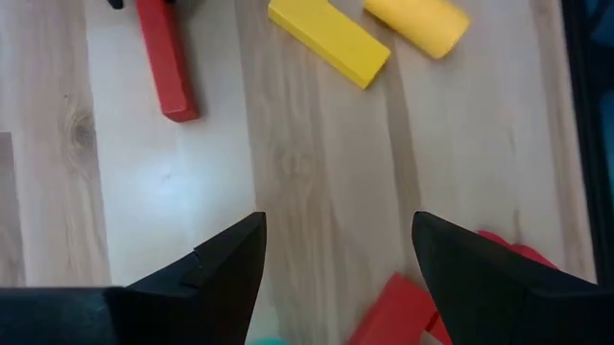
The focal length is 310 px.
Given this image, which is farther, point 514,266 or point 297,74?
point 297,74

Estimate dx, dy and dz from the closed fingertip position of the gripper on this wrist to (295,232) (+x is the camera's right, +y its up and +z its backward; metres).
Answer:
(-0.019, -0.016, -0.082)

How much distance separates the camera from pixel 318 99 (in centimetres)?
19.6

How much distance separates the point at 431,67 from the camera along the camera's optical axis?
208 mm

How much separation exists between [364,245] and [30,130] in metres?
0.205

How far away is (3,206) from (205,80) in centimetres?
13.0

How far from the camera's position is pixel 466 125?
0.210 metres

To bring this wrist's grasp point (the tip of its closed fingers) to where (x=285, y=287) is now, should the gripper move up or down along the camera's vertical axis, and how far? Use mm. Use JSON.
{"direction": "down", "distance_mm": 49}

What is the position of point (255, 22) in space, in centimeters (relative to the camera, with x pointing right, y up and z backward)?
(-3.4, 9.5, -19.3)

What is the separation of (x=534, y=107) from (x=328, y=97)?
0.149 metres

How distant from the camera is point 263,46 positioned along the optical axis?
0.193 meters

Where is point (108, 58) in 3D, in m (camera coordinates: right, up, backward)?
(-0.118, 0.068, -0.180)

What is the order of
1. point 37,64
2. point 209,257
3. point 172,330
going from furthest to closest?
point 37,64
point 209,257
point 172,330

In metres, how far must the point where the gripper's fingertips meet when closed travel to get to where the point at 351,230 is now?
0.090

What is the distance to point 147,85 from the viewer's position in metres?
0.182

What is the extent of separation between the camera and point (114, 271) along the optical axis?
176 mm

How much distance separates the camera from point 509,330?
0.206 ft

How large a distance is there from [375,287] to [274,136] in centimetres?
11.4

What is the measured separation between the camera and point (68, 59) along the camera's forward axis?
0.580 ft

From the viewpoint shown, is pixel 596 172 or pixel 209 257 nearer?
pixel 209 257

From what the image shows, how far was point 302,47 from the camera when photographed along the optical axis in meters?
0.196

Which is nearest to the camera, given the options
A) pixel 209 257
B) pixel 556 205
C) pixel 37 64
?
pixel 209 257

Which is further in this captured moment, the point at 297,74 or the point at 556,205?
the point at 556,205

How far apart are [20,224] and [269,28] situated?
0.182m

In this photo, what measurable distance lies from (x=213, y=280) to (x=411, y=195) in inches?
6.36

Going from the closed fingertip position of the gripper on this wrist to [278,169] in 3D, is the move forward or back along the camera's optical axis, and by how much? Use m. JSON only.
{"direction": "forward", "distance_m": 0.082}

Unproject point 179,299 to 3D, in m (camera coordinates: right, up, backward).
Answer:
(-0.023, -0.022, -0.054)
